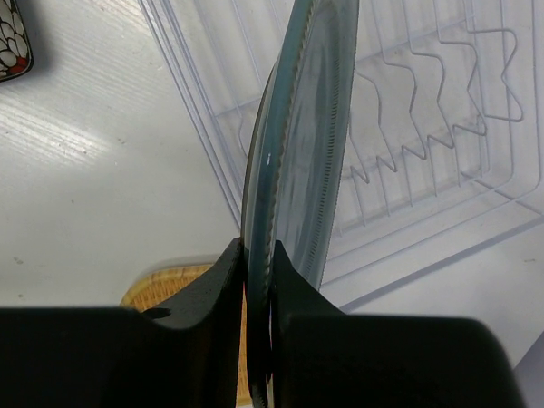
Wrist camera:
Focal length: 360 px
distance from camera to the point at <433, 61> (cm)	37.1
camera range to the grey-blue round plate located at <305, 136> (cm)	19.5
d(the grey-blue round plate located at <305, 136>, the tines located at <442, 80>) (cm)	26.5
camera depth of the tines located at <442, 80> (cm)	37.9
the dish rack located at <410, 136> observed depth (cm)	39.2
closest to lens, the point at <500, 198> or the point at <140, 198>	point at <140, 198>
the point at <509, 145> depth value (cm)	42.2
